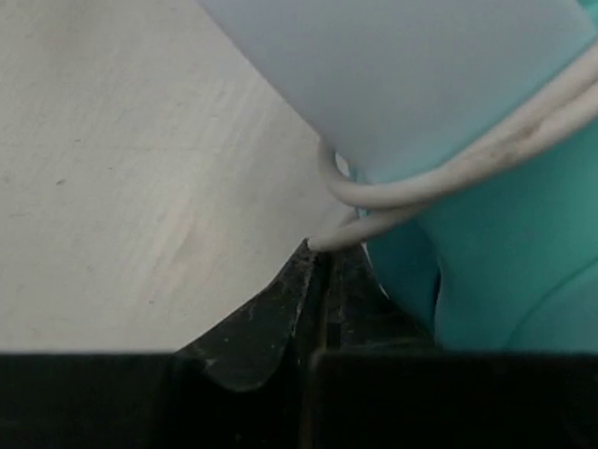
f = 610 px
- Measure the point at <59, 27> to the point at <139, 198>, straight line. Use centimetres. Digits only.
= 6.2
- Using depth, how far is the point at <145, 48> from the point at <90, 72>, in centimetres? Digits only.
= 1.9
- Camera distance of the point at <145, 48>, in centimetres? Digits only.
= 20.3
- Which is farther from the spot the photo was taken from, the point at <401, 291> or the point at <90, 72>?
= point at <90, 72>
